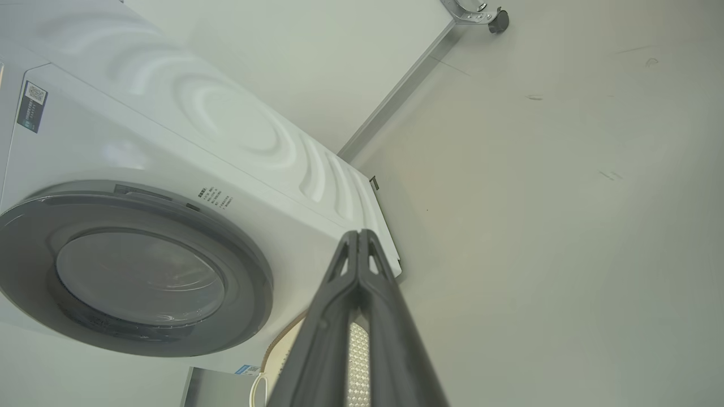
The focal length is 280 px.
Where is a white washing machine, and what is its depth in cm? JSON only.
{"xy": [182, 207], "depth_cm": 41.6}
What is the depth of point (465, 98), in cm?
81.5
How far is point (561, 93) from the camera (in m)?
0.574
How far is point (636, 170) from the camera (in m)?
0.408
